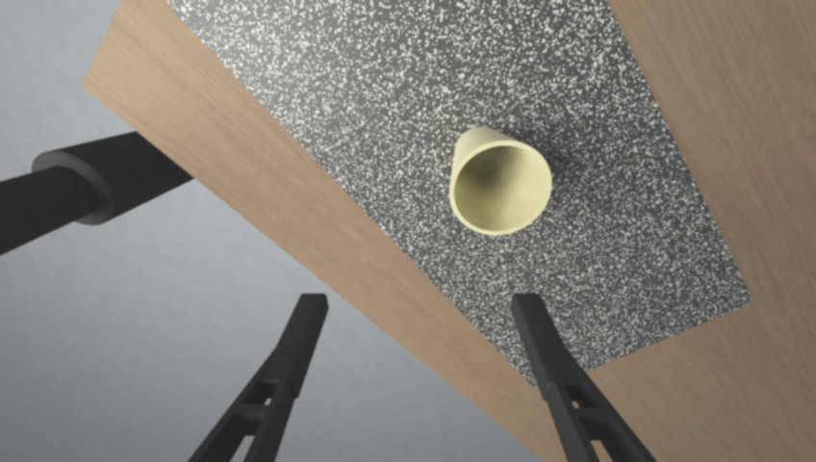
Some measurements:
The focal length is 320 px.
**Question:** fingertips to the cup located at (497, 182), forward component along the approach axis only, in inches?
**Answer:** The cup located at (497, 182): 8.2 inches.

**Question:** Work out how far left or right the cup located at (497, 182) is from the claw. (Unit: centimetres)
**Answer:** It's 7.7 centimetres to the right.

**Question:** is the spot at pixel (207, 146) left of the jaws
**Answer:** Yes

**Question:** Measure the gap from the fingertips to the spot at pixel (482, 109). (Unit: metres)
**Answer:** About 0.257 metres straight-line.

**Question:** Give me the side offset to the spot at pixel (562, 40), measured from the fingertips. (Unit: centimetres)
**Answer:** Approximately 12.6 centimetres to the right.

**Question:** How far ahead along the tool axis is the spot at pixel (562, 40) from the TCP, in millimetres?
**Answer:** 246 millimetres from the fingertips.

